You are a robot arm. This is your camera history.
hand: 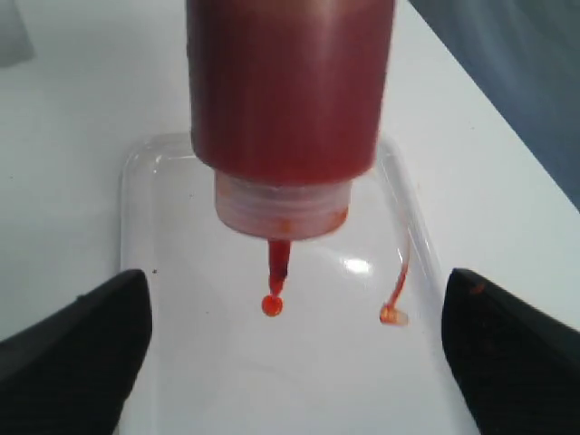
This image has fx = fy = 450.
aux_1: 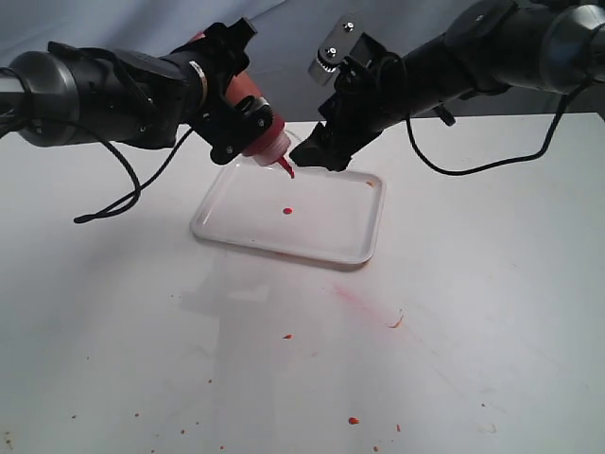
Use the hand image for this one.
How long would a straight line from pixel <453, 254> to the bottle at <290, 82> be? around 23.6 centimeters
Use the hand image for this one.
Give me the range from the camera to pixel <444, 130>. around 36.9 centimeters
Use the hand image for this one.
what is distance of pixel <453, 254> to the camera around 31.2 centimeters
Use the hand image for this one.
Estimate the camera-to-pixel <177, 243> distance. around 28.8 centimeters
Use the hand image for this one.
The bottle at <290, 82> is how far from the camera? around 11.6 centimeters
